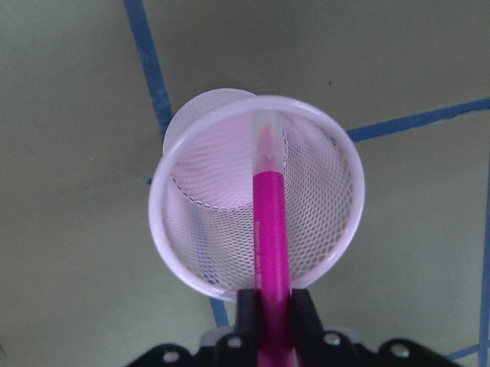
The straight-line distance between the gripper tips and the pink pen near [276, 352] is 2.7 cm.
